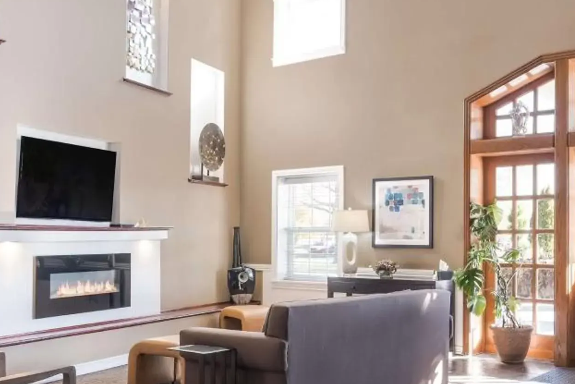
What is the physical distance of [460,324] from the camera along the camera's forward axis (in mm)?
7526

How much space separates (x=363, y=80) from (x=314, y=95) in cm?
65

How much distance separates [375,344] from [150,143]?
3.97 m

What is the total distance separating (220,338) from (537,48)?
4611 millimetres

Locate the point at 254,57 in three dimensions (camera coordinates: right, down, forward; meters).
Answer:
(-0.39, -1.62, 9.42)

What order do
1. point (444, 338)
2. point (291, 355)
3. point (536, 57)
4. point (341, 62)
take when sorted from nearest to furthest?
point (291, 355), point (444, 338), point (536, 57), point (341, 62)

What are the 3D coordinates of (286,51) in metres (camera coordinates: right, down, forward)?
(0.00, -1.66, 9.24)

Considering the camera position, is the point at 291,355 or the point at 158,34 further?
the point at 158,34

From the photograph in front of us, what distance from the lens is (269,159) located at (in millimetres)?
9121

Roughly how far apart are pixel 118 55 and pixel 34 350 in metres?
3.11

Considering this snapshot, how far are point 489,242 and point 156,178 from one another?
354 centimetres

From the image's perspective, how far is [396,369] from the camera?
5.07 m

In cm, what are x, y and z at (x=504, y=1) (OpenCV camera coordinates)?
(217, -186, 754)

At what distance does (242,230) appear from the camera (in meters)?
9.24

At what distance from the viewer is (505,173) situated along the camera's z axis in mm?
7642

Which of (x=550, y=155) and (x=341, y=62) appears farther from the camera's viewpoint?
(x=341, y=62)

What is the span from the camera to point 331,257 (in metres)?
8.65

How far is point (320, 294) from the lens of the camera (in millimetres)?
8454

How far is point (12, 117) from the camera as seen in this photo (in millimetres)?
6482

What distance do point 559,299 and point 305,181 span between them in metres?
3.33

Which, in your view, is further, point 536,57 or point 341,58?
point 341,58

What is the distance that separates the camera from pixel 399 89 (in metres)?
8.19

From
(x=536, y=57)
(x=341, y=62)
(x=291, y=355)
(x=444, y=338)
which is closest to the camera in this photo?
(x=291, y=355)
